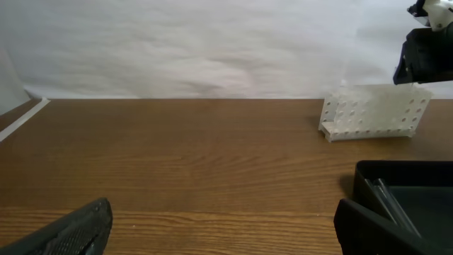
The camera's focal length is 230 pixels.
**Question:** Ignoring left-right and up-down, how far ahead of the fingers along the gripper's pointing direction is the tray at (368, 173)? A rough figure will do. Use a full sentence.
**Answer:** Counting only the direction the gripper points, the tray at (368, 173) is ahead of the jaw tips by 210 mm.

**Question:** What's the straight-line gap from fingertip to the rack at (374, 112)? A rough figure will do. Use a full sentence.
**Answer:** Measured from the fingertips, the rack at (374, 112) is 438 mm away.

**Question:** The tray at (368, 173), relative to the gripper: left side or right side? Use a full sentence.
**Answer:** With respect to the fingers, the tray at (368, 173) is located on the right.

